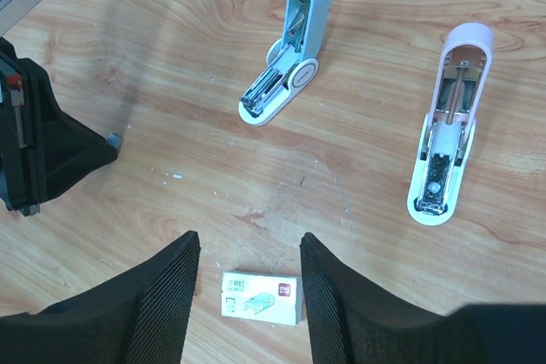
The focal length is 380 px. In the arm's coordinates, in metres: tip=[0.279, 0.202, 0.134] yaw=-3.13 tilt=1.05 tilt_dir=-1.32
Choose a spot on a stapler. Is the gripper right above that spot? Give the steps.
Stapler: pixel (289, 74)
Going straight down, the gripper lands at: (320, 241)
Offset right in the picture ≈ -0.014 m
Offset up in the picture ≈ 0.113 m
Picture right, in the arm's axes = (cos(yaw), sin(yaw)) = (cos(-3.13), sin(-3.13)) = (-1.000, -0.012)
Picture up, in the arm's axes = (-sin(yaw), cos(yaw)) = (0.012, -1.000)
Move = offset right × picture right + offset up × picture up = -0.014 × (-1.000, -0.012) + 0.113 × (0.012, -1.000) = (0.015, -0.113) m
Target = tip + move = (0.279, 0.202) + (0.015, -0.113) = (0.294, 0.089) m
Length of the move = √(0.015² + (-0.113)²) = 0.114 m
Lined up (within 0.02 m)? 0.114 ≥ 0.02, so no
